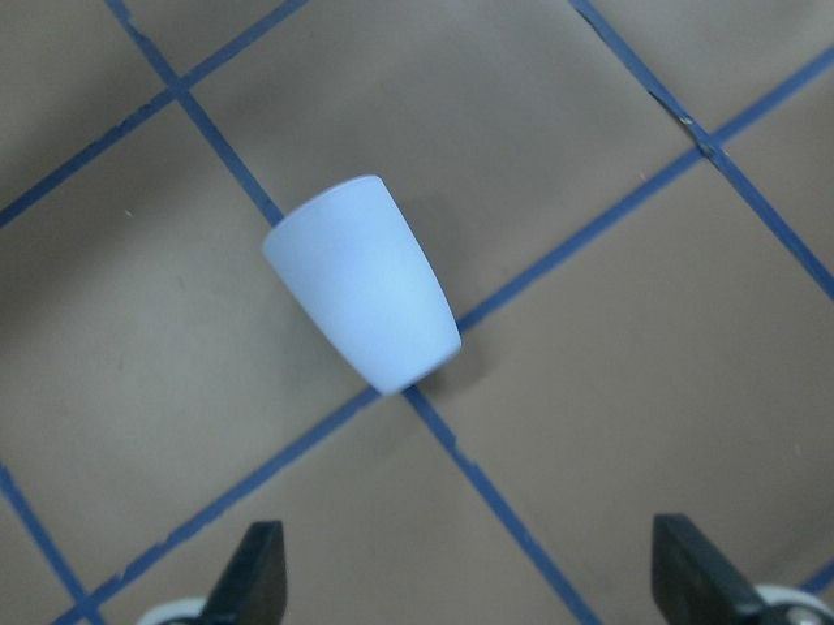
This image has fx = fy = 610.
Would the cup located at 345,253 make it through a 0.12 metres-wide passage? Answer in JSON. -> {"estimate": true}
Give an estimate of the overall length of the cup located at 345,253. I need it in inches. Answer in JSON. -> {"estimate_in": 4.2}
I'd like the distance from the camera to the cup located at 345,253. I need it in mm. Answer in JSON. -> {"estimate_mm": 305}
